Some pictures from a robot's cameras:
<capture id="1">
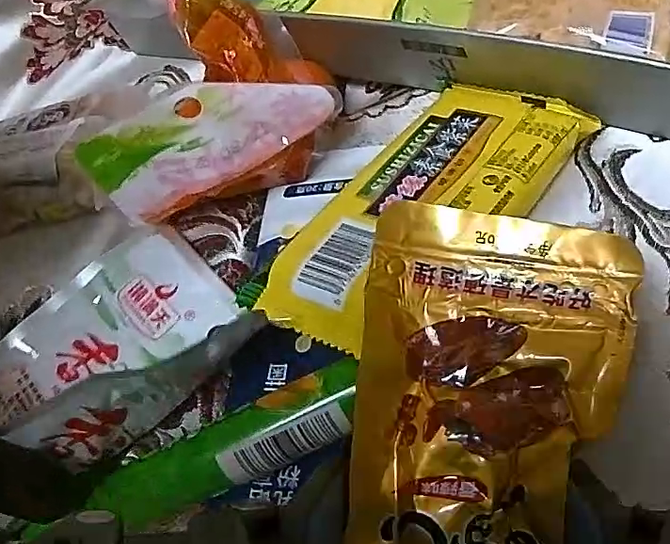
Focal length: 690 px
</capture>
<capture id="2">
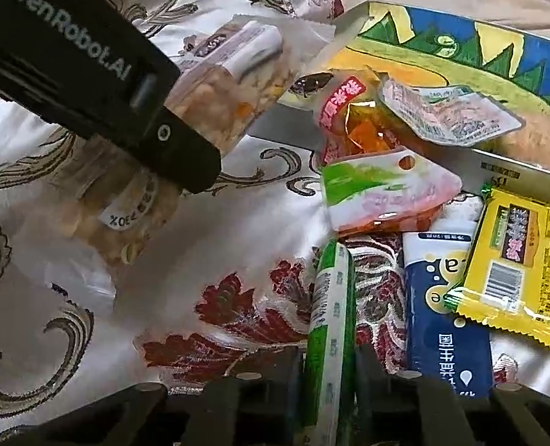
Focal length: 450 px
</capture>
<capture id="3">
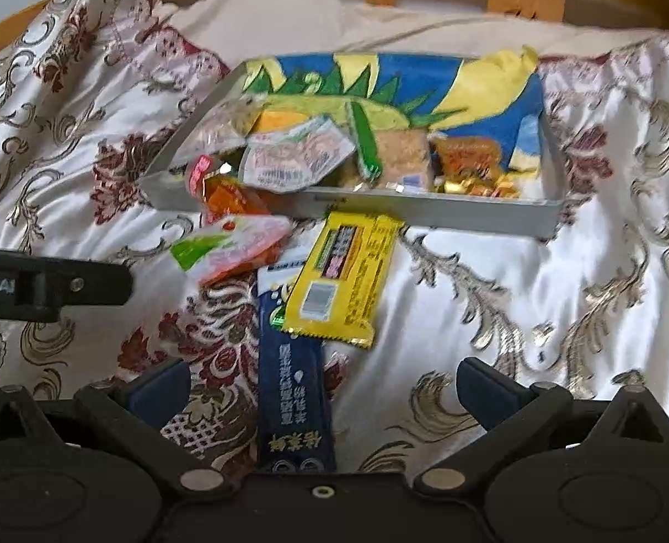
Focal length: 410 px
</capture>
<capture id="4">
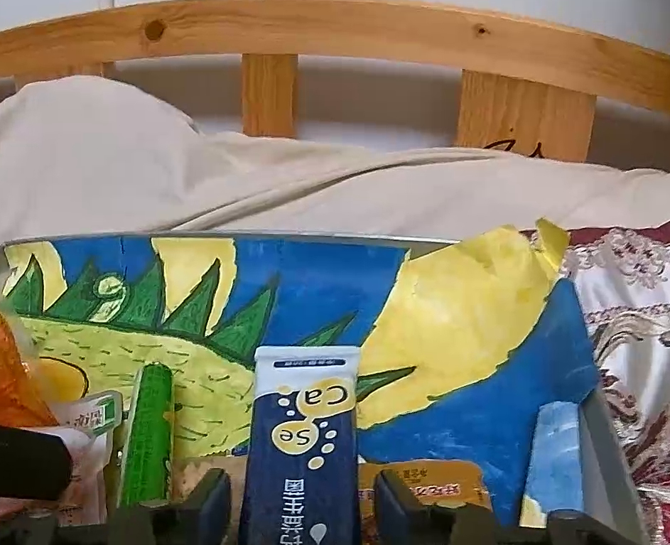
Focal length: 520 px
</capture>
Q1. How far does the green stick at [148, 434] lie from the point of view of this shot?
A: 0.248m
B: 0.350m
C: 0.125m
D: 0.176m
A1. D: 0.176m

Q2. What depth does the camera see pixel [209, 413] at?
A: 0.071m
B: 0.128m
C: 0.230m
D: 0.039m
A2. C: 0.230m

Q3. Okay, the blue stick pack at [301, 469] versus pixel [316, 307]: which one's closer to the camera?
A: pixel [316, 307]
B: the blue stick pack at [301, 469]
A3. B: the blue stick pack at [301, 469]

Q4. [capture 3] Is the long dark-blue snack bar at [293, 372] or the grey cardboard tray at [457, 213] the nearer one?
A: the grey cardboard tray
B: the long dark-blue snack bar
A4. B: the long dark-blue snack bar

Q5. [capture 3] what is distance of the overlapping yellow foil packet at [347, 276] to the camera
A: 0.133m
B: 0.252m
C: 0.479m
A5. B: 0.252m

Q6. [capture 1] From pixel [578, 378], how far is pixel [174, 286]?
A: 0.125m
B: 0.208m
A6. A: 0.125m

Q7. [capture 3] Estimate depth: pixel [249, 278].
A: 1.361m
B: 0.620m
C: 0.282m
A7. C: 0.282m

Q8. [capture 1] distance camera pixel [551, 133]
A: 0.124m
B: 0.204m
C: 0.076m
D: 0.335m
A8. B: 0.204m

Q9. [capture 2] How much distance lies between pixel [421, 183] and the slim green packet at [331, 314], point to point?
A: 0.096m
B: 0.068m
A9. A: 0.096m

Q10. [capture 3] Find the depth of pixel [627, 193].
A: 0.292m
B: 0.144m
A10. A: 0.292m

